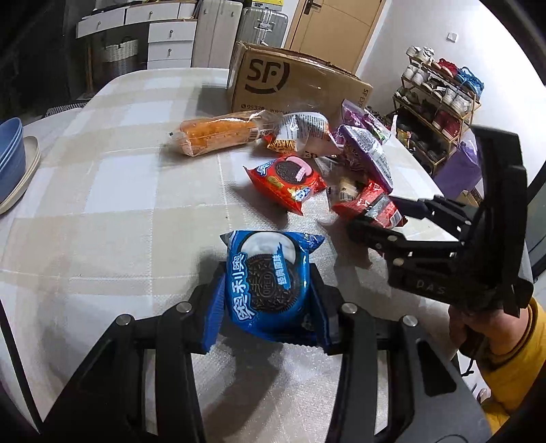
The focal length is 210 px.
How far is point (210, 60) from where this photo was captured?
156.3 centimetres

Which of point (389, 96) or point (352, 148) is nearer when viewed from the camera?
point (352, 148)

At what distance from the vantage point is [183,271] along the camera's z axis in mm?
125

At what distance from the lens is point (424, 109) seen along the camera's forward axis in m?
1.471

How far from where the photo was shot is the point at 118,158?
173mm

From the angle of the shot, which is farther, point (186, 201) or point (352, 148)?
point (352, 148)

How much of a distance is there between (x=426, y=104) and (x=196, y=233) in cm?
240.4

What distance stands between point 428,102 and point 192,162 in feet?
7.809

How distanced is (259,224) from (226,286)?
0.073m

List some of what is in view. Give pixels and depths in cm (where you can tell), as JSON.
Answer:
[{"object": "blue Oreo pack", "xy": [268, 283], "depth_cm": 9.6}, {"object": "shoe rack", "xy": [440, 102]}]

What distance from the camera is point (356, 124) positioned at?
10.77 inches

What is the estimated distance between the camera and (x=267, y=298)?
0.092 m

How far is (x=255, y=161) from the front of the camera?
0.694 feet

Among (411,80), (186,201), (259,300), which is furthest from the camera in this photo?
(411,80)

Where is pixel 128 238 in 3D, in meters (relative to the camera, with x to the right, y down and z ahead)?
(-0.101, 0.018, 0.126)

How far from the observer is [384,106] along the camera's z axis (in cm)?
226.9

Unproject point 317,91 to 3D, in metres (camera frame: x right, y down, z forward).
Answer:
(0.073, -0.183, 0.270)

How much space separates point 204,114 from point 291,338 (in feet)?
0.934
